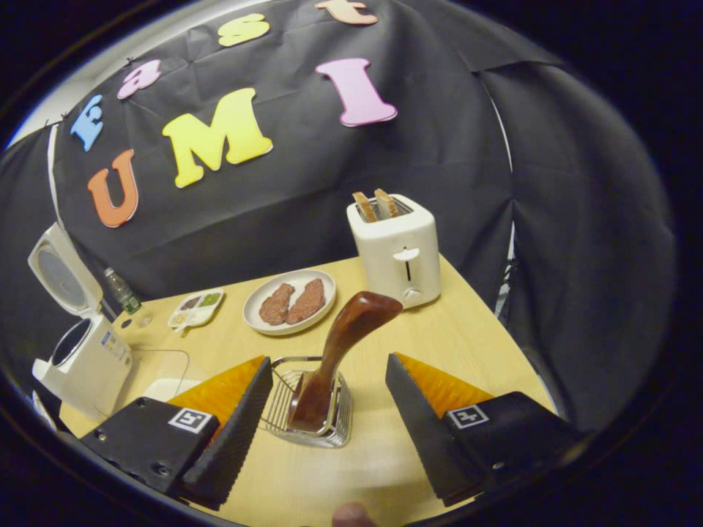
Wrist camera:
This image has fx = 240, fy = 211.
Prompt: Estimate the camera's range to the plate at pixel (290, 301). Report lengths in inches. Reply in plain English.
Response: Close to 19.2 inches.

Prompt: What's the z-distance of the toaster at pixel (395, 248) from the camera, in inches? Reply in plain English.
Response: Maybe 12.9 inches.

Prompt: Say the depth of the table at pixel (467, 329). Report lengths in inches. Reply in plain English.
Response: Roughly 12.3 inches.

